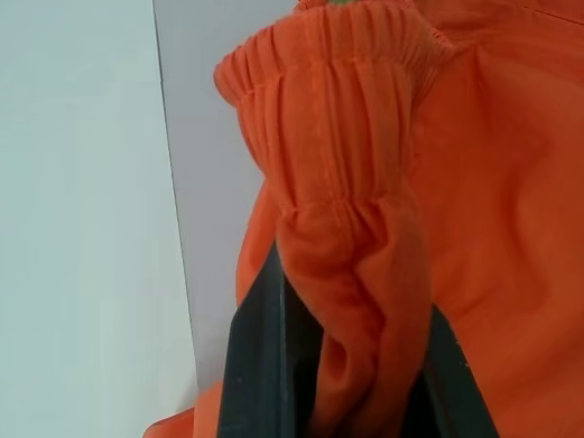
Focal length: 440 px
the depth at the waistband at (x=336, y=161)? Roughly is fine. Don't use digits.
Fifty-nine millimetres
Kindly provide the distance between the spot at (x=172, y=68) and the spot at (x=77, y=54). Roughly is fine. Don't use digits.
One hundred nine millimetres
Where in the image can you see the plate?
Can't see any plate
Please tell me the depth of the spot at (x=2, y=275) as seen from the camera. Roughly is fine. Don't use digits.
Three hundred seventy-four millimetres
